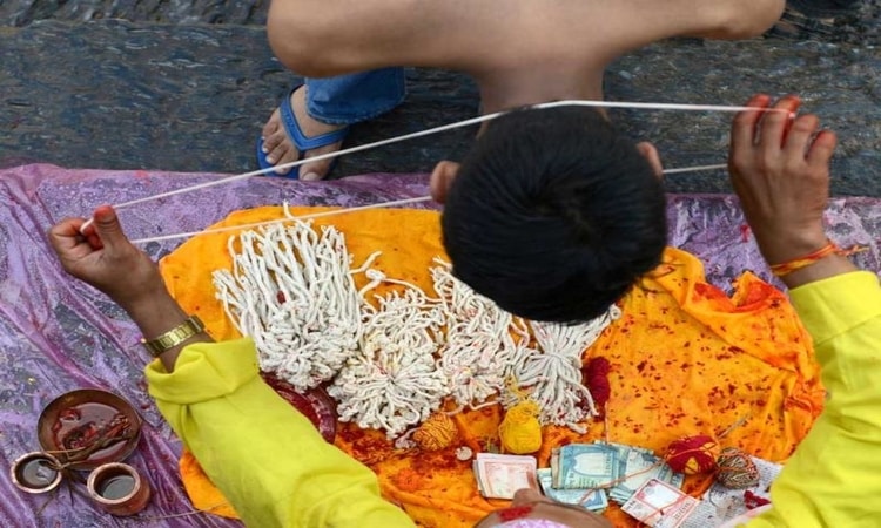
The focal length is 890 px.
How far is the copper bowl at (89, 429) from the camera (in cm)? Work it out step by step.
Endpoints: (36, 429), (141, 429)
Physical size ≈ 24.5 cm
Size in the image = 141 - 36 = 105 px
Distance = focal length · physical size / size in the image = 890 · 24.5 / 105 = 207.7 cm
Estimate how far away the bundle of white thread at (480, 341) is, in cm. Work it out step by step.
Endpoints: (445, 261), (460, 407)
Physical size ≈ 36.3 cm
Size in the image = √((460 - 445)² + (407 - 261)²) = 147 px
Distance = focal length · physical size / size in the image = 890 · 36.3 / 147 = 219.8 cm
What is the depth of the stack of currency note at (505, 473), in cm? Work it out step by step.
Endpoints: (473, 469), (536, 469)
Physical size ≈ 14.8 cm
Size in the image = 536 - 473 = 63 px
Distance = focal length · physical size / size in the image = 890 · 14.8 / 63 = 209.1 cm
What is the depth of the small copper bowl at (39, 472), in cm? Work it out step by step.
Endpoints: (10, 472), (63, 472)
Physical size ≈ 12.2 cm
Size in the image = 63 - 10 = 53 px
Distance = focal length · physical size / size in the image = 890 · 12.2 / 53 = 204.9 cm
